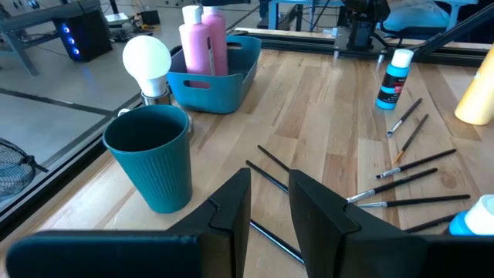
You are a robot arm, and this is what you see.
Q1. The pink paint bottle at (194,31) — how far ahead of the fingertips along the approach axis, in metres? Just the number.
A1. 0.309

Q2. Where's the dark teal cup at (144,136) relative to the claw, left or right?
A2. left

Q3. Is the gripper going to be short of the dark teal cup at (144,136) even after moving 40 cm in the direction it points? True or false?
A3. false

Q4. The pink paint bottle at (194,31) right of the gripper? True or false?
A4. false

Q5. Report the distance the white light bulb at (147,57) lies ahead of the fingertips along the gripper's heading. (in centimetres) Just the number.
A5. 22.5

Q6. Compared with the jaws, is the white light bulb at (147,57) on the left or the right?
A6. left

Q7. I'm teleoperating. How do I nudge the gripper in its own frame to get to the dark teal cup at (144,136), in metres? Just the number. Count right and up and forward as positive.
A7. [-0.129, -0.036, 0.171]

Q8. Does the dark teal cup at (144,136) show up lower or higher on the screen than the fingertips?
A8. higher

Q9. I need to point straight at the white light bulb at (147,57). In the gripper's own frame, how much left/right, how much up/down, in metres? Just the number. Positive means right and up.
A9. [-0.136, 0.047]

